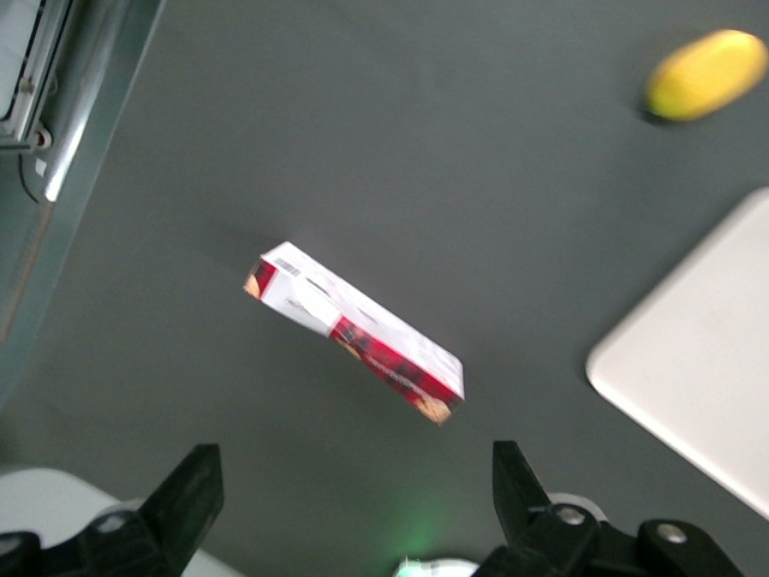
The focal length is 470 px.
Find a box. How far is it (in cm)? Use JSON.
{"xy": [357, 331], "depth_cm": 44.9}
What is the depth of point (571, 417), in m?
0.539
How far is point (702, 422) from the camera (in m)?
0.523
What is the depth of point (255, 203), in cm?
50.1
